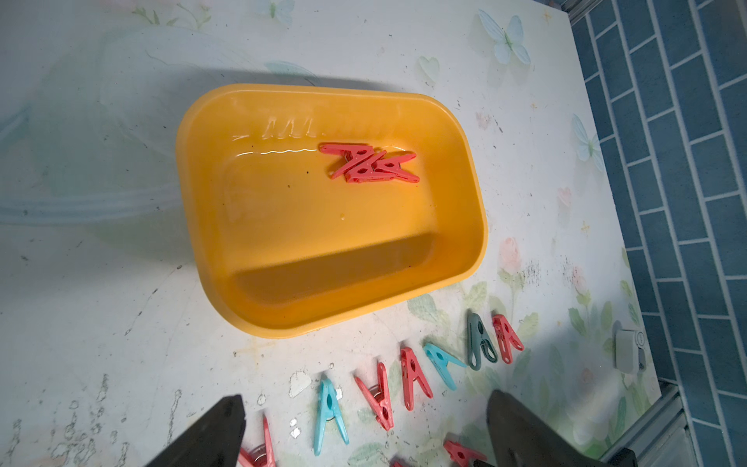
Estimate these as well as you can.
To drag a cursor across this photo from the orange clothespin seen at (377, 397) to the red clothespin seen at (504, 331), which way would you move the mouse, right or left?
Right.
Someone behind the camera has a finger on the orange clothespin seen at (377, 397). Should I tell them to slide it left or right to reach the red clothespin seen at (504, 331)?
Right.
